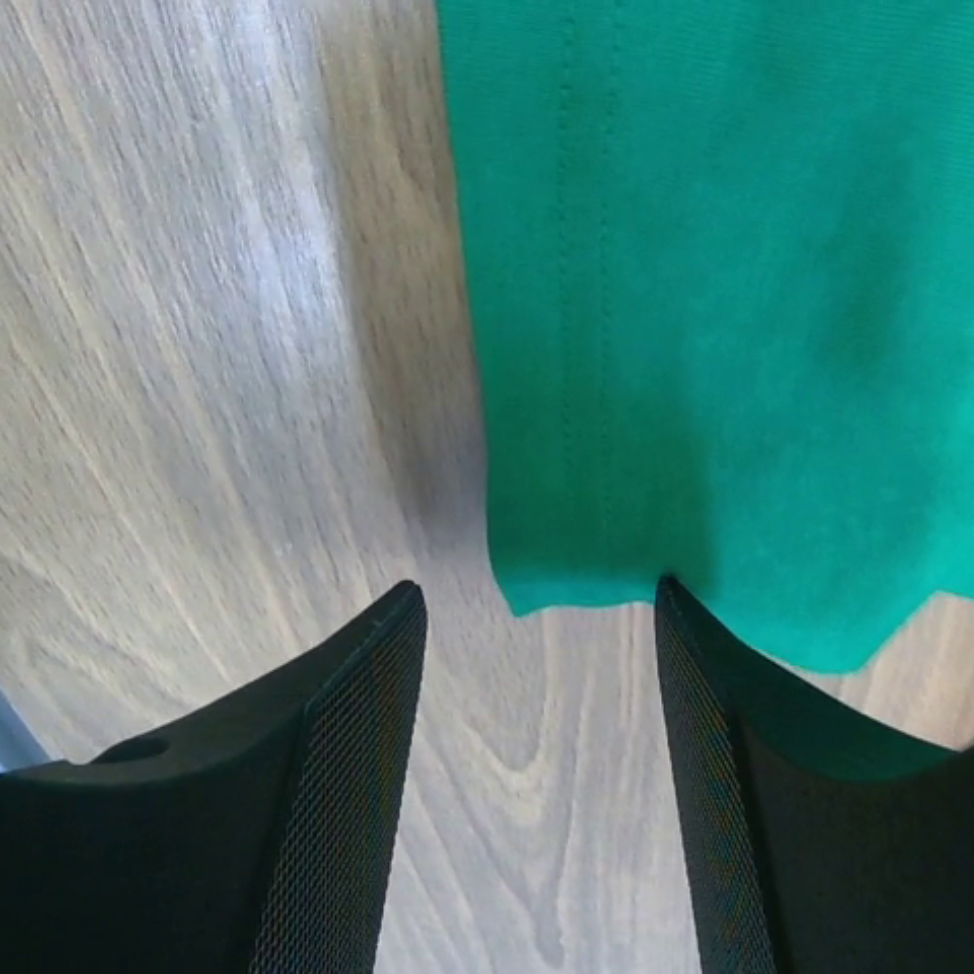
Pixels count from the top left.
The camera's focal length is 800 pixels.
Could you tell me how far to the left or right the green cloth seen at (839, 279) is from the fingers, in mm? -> right 50 mm
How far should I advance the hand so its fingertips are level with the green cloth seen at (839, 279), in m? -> 0.028 m
